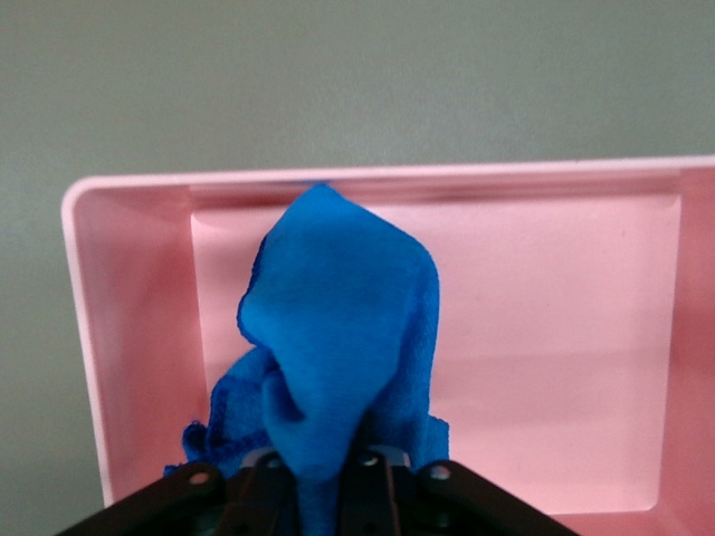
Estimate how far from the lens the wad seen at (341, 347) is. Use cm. 12 cm
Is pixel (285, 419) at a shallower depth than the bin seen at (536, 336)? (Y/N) Y
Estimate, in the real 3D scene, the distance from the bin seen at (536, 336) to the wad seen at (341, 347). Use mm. 200 mm
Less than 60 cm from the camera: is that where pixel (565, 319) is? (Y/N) Y
